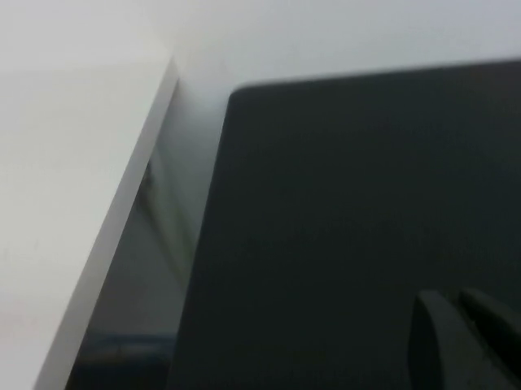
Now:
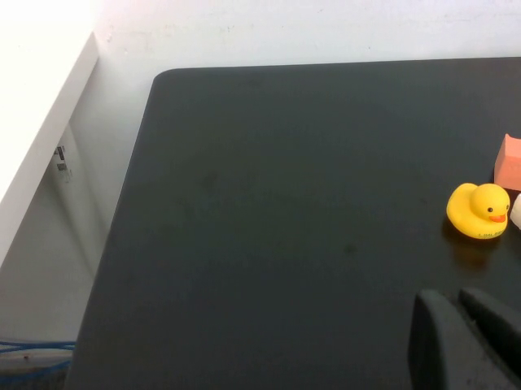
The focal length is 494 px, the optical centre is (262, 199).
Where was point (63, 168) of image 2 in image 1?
[151, 182]
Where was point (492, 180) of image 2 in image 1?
out of view
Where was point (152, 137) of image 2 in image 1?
[233, 151]
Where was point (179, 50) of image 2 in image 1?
[252, 64]
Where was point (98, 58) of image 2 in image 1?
[178, 79]
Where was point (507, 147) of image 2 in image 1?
out of view
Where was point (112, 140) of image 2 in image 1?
[194, 153]
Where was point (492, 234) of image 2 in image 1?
out of view
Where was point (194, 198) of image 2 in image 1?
[277, 208]
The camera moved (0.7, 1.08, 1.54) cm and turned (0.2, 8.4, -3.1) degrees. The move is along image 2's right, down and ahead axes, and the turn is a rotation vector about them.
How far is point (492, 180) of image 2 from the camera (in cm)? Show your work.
In image 1: out of view, so can't triangulate
Depth by eye ≈ 49.8 cm
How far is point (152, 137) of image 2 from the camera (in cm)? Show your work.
In image 1: (233, 151)
Lens distortion: small
With the camera's turn undone = (233, 151) rotated by (-0.2, -8.4, 3.1) degrees = (162, 148)
Parallax in y = 148 - 137 = 11 px
Pixels from centre = 148 - 199 = -51 px
Depth = (focal length * move down - pixels from centre * move ahead) / parallax = (494 * 1.08 - (-51) * 1.54) / 11 = (533.52 - (-78.54)) / 11 = 612.06 / 11 = 55.6 cm
